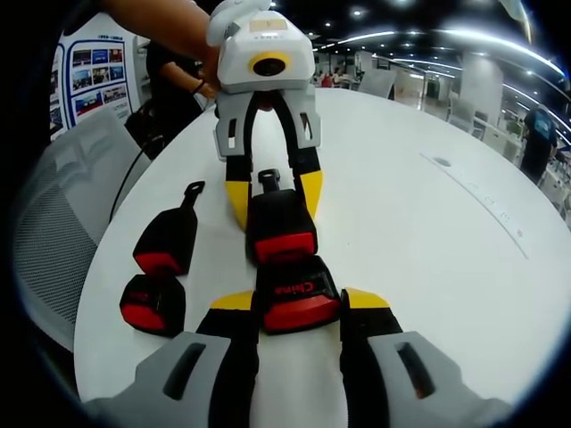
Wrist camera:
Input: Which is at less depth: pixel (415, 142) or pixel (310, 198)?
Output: pixel (310, 198)
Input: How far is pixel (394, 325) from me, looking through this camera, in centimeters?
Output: 6.2
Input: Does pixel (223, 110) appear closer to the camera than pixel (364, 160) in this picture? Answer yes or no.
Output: Yes.
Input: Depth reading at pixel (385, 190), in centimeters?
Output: 21.4
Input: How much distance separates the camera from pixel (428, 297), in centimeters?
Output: 10.8
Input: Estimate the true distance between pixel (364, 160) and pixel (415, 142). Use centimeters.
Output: 21.4
